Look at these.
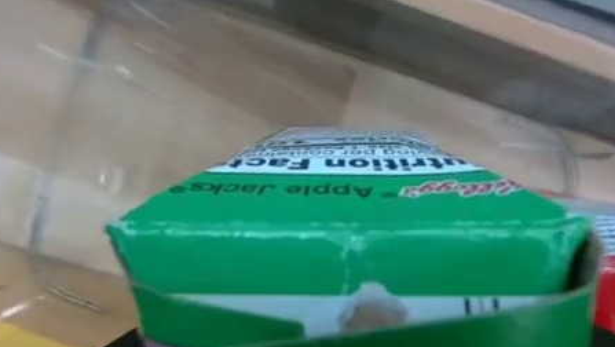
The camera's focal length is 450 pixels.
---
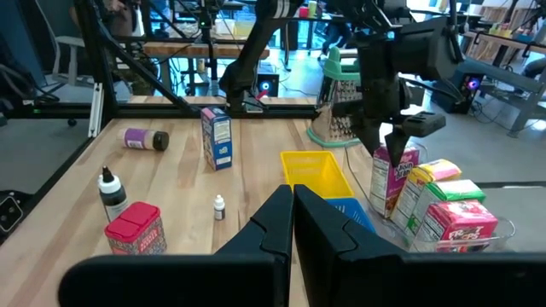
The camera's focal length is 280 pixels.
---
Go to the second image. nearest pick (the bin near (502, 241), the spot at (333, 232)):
The spot at (333, 232).
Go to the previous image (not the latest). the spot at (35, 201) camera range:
20 cm.
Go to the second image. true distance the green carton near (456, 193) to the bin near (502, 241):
8 cm.
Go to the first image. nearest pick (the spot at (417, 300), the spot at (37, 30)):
The spot at (417, 300).
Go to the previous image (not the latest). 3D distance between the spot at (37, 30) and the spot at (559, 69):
23 cm.
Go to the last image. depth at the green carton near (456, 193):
38 cm.
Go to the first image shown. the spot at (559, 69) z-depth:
19 cm.
